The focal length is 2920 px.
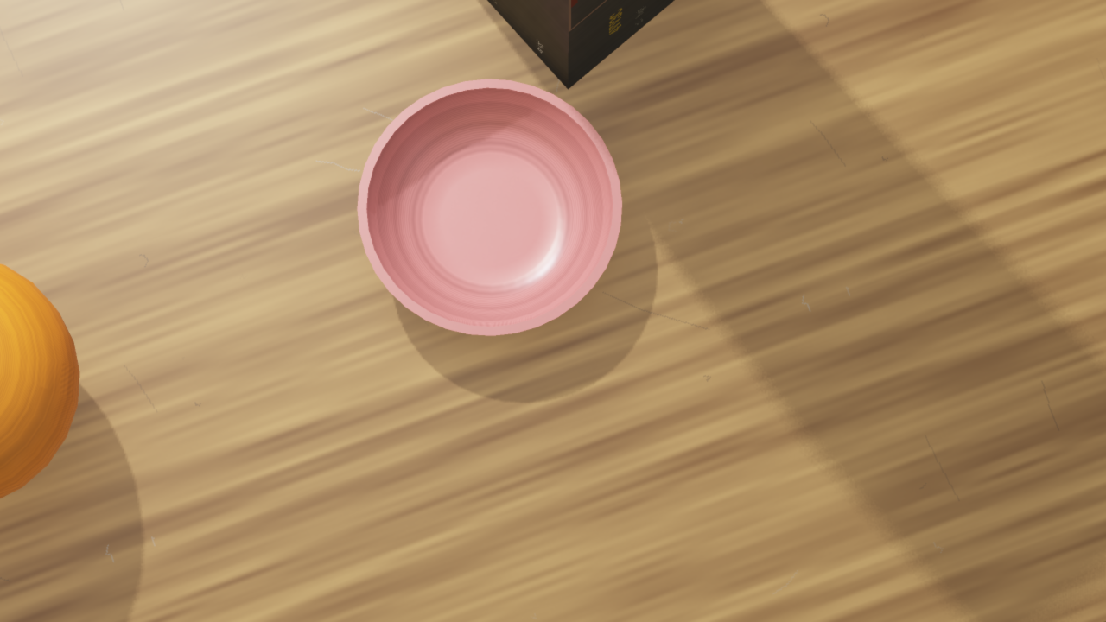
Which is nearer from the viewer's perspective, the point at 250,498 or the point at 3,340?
the point at 3,340

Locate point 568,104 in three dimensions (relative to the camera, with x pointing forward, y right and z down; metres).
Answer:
(0.953, 0.005, -0.067)

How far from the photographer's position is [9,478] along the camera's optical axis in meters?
0.90

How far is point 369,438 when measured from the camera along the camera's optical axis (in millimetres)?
950

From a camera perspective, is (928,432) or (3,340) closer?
(3,340)

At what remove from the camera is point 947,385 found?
95.3cm

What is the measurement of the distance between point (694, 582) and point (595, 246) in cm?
11.3

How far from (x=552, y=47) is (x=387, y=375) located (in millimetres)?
120

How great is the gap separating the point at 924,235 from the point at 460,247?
154mm

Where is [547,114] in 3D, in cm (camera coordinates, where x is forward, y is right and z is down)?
(95.7, -0.2, -6.4)

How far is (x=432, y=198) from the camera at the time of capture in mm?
963

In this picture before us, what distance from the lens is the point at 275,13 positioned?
3.218 feet

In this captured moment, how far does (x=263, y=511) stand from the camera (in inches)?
37.21

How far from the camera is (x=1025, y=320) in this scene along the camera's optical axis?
958mm

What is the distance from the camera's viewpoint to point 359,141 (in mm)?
971

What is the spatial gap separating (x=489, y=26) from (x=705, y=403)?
5.79 inches

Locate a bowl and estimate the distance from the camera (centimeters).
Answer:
[489, 207], 96.2 centimeters

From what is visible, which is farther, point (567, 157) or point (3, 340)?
point (567, 157)
